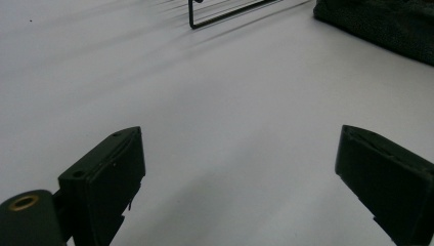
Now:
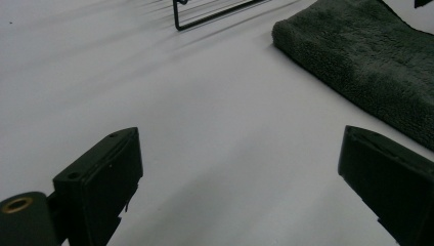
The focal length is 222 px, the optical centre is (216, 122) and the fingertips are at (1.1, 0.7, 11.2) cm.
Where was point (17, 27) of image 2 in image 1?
[32, 26]
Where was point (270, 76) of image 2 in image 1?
[285, 74]
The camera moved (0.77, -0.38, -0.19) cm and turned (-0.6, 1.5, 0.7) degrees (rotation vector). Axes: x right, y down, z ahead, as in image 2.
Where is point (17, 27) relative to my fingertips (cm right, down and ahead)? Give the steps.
Same point in image 1: (32, 26)
Lens distortion: small
Without the rotation = (32, 26) rotated by (0.6, -1.5, -0.7) degrees = (20, 23)
Disparity in y = 23 - 27 = -4 px, too small to triangulate
Depth by eye ≈ 22.5 cm
Right of the camera = (x - centre x) · depth / focal length = (17 - 216) · 22.5 / 222 = -20.2 cm
Down from the camera = (y - centre y) · depth / focal length = (27 - 122) · 22.5 / 222 = -9.6 cm
Offset = (right, down, depth) - fingertips = (-20.2, -9.6, 22.5) - (1.1, 0.7, 11.2) = (-21.3, -10.3, 11.3) cm
Between the fingers? no
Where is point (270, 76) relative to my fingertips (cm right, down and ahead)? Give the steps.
Same point in image 1: (285, 74)
Lens distortion: small
Without the rotation = (285, 74) rotated by (0.6, -1.5, -0.7) degrees = (278, 71)
Disparity in x = 278 - 270 = 8 px, too small to triangulate
Depth by eye ≈ 21.1 cm
Right of the camera = (x - centre x) · depth / focal length = (270 - 216) · 21.1 / 222 = 5.1 cm
Down from the camera = (y - centre y) · depth / focal length = (76 - 122) · 21.1 / 222 = -4.4 cm
Offset = (right, down, depth) - fingertips = (5.1, -4.4, 21.1) - (1.1, 0.7, 11.2) = (4.0, -5.1, 9.9) cm
Between the fingers? no
